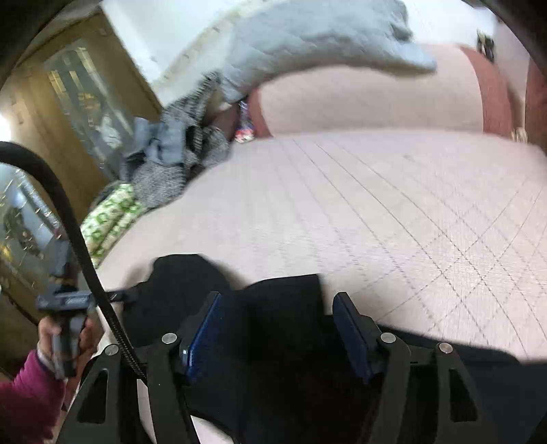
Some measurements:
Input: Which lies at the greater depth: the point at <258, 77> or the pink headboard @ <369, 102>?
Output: the point at <258, 77>
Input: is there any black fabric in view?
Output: Yes, there's black fabric in view.
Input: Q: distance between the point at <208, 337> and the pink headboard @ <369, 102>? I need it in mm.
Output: 541 millimeters
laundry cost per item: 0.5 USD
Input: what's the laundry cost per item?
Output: It's 0.5 USD per item.
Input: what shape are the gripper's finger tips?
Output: They're tapered, narrowing towards rounded ends.
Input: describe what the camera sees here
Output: A bed with a pale pink sheet and padded headboard has dark clothing laid across it, with a grey bundle at the far end and a person's hand holding a black device at the left.
